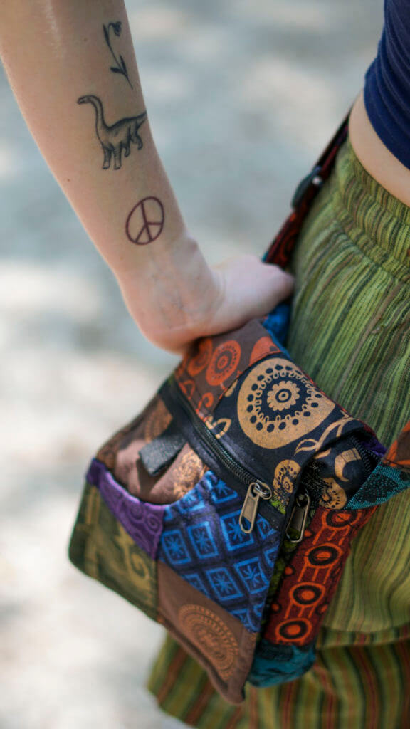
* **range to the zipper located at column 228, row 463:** 77.6 cm.
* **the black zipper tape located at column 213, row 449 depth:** 79.1 cm.
